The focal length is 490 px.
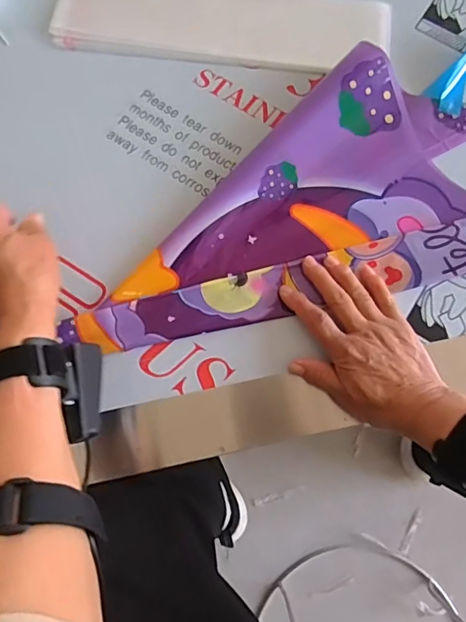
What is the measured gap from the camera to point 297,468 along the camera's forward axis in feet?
2.788

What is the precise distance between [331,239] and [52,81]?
332mm

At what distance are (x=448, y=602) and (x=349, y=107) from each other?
0.761 m

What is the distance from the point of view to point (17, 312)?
34.2 centimetres

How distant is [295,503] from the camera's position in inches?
33.28

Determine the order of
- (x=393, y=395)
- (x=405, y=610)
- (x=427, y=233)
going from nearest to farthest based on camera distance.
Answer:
(x=393, y=395), (x=427, y=233), (x=405, y=610)

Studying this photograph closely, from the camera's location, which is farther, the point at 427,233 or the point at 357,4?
the point at 357,4

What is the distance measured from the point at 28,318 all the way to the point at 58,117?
0.258m

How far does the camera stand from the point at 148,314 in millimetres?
447

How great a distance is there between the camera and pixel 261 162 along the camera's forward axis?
1.509 feet

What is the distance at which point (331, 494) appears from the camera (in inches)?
33.20

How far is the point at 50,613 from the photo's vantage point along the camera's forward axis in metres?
0.247

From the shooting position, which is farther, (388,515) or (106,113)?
(388,515)

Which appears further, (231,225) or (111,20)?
(111,20)

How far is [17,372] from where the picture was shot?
32.2cm

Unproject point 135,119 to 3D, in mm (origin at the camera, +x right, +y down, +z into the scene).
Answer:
(-99, -196, 492)

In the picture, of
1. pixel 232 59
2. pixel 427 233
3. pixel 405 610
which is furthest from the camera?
pixel 405 610

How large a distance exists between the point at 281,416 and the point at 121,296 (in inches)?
18.96

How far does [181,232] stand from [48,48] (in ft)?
0.850

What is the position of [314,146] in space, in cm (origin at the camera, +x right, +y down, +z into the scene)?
(7.9, -16.0, 46.2)

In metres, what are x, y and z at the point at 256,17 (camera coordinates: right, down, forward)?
(0.026, -0.318, 0.510)

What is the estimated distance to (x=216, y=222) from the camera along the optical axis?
0.458 meters

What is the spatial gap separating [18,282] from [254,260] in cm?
20.5
